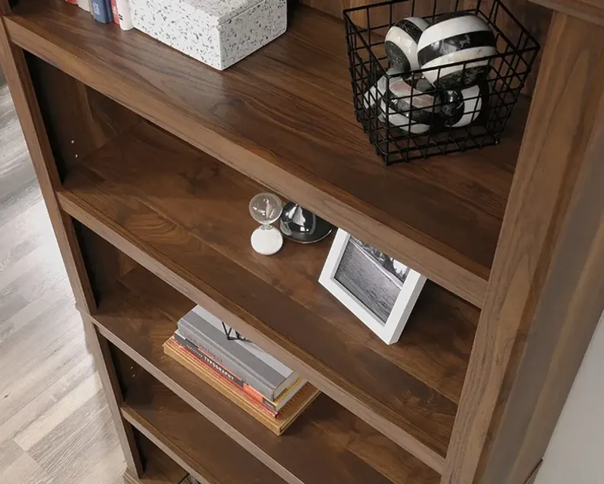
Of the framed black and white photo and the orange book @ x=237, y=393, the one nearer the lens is the framed black and white photo.
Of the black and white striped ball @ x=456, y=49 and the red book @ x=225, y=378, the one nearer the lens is the black and white striped ball.
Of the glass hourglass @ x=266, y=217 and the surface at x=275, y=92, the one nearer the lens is the surface at x=275, y=92.
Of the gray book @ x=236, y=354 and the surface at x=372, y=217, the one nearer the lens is the surface at x=372, y=217.
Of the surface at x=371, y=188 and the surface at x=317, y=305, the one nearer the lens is the surface at x=371, y=188.
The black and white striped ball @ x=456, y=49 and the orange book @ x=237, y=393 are 0.86 m apart.
